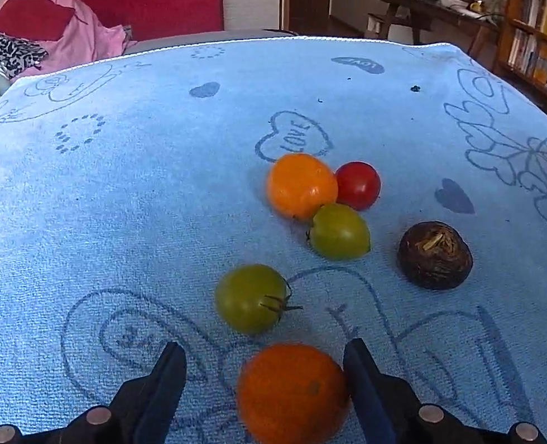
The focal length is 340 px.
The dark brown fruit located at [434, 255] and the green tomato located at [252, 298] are 90mm apart.
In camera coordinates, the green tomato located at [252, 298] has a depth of 130mm.
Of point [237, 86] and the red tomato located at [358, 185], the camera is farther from point [237, 86].
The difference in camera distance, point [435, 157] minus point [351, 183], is 63mm.
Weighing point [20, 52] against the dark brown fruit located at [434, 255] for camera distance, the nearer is the dark brown fruit located at [434, 255].
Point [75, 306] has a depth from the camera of 143mm.
